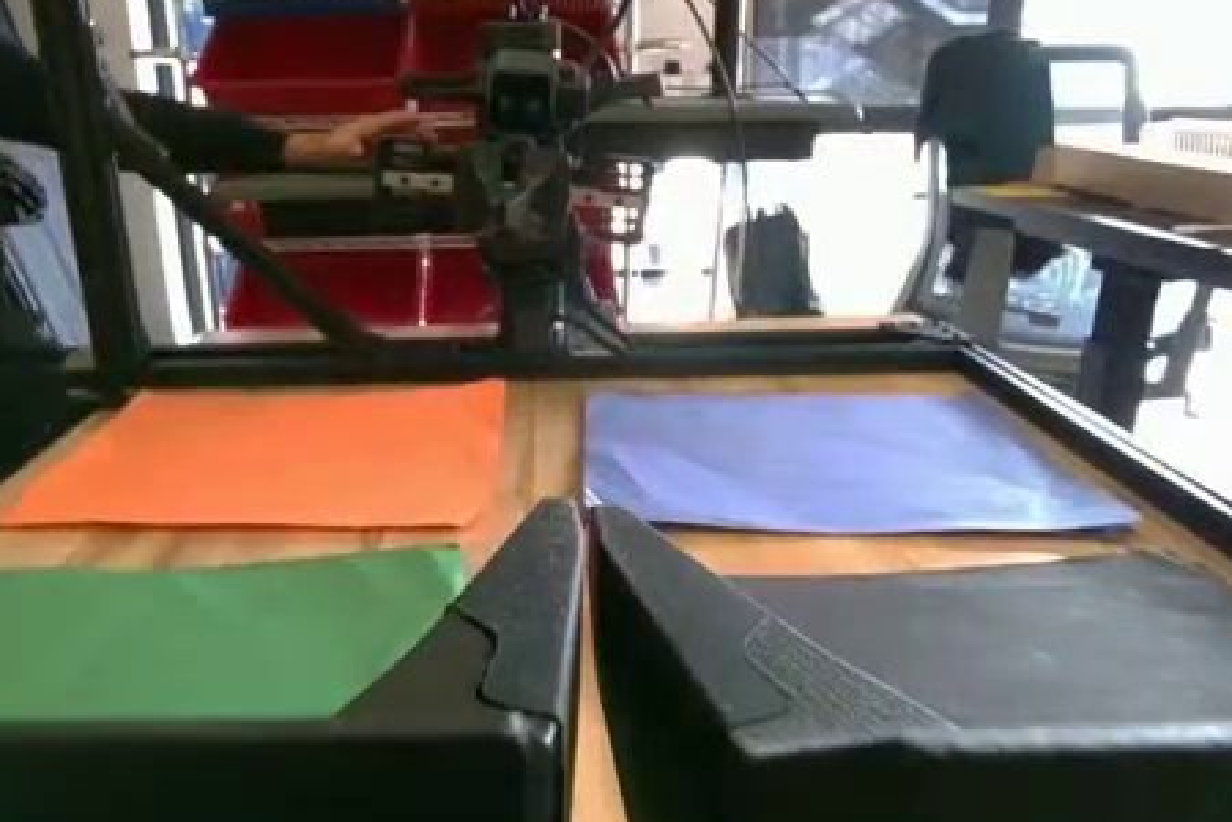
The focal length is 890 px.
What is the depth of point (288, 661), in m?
0.39
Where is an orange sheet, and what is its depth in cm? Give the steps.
Location: (354, 458)
Endpoints: (54, 467), (500, 453)
Size in pixels = √((500 - 54)² + (467 - 453)²) = 446 px
Physical size ≈ 30.7 cm
Depth = focal length · physical size / size in pixels = 890 · 30.7 / 446 = 61.3 cm
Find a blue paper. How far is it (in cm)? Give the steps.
Location: (798, 464)
Endpoints: (587, 464), (1058, 464)
Size in pixels = 1058 - 587 = 471 px
Physical size ≈ 29.7 cm
Depth = focal length · physical size / size in pixels = 890 · 29.7 / 471 = 56.1 cm
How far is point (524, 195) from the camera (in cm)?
56.9
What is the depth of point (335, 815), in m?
0.04
